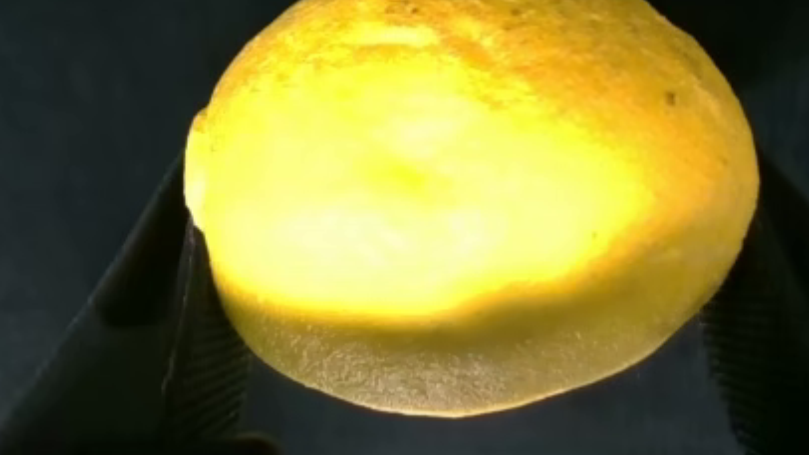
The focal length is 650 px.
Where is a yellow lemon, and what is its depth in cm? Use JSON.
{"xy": [471, 162], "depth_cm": 6.9}
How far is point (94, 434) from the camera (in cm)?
6.6
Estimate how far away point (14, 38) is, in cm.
10.7
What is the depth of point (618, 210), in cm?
7.1
